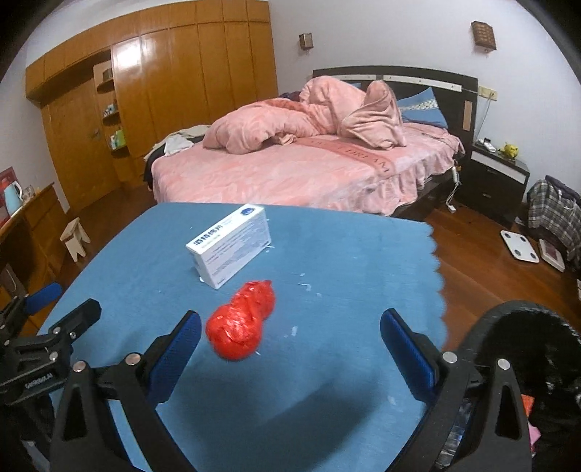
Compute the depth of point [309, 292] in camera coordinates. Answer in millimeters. Close to 234 mm.
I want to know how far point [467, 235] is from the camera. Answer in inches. The depth is 40.4 in.
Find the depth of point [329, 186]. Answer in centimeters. I'd estimate 60.2 cm.
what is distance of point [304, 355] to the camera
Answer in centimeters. Point [304, 355] sits about 17.8 cm away.
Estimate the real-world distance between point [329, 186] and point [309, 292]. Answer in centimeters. About 43.8 cm.
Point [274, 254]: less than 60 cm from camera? Yep
